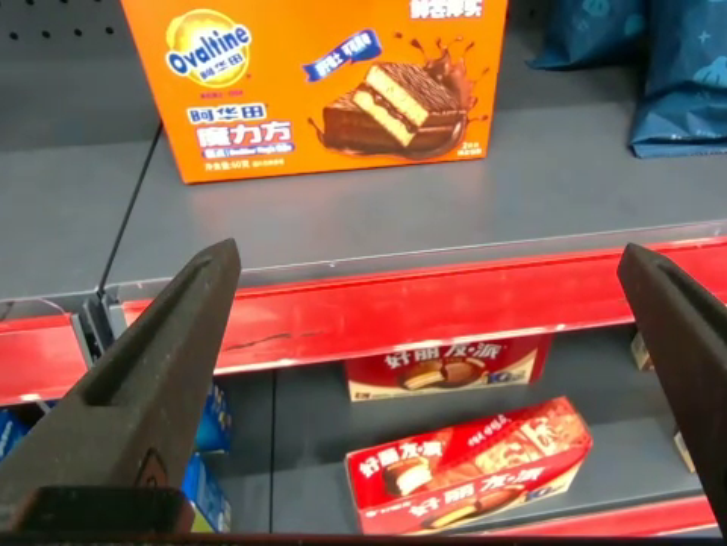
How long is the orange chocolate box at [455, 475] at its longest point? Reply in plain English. 243mm, roughly.
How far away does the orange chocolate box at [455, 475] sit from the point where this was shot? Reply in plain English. I'd say 477mm.
